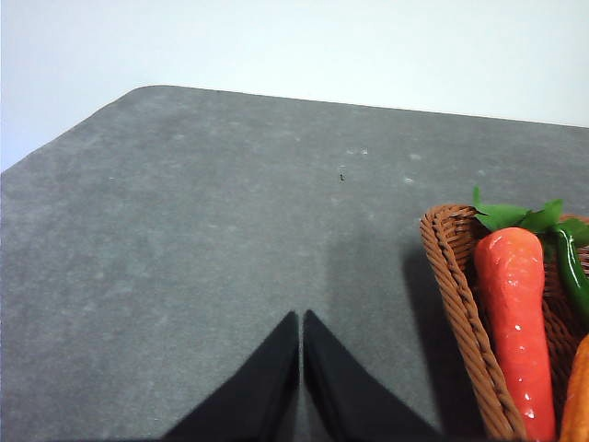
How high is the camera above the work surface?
~21.2 cm
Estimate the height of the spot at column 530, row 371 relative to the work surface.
~4.0 cm
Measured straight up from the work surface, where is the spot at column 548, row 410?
~3.5 cm
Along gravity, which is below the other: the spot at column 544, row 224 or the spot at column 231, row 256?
the spot at column 231, row 256
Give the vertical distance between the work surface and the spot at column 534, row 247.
~7.0 cm
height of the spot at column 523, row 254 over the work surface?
~6.9 cm
